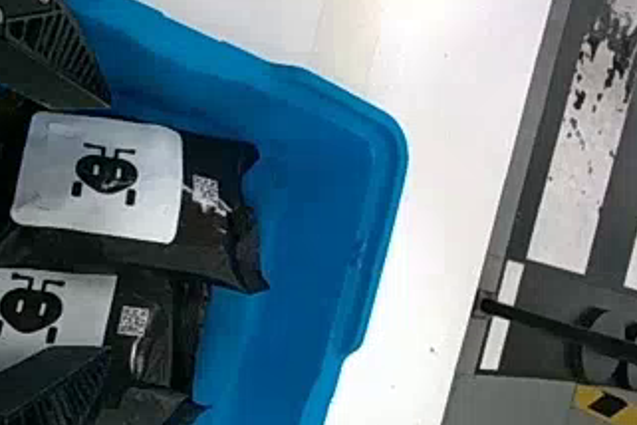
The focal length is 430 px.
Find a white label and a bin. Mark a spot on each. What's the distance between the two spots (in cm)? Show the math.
White label: at (100, 185), depth ≈ 18.3 cm
Bin: at (189, 84), depth ≈ 19.6 cm
Offset across the image ≈ 5.9 cm
Depth offset = 19.6 - 18.3 = 1.3 cm
Distance = sqrt(offset across the image^2 + depth offset^2) = sqrt(5.9^2 + 1.3^2) = 6.0 cm
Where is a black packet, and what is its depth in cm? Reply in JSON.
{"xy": [211, 253], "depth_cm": 20.3}
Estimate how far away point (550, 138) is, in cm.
158.1
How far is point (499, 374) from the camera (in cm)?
161.4
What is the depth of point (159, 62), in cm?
17.9
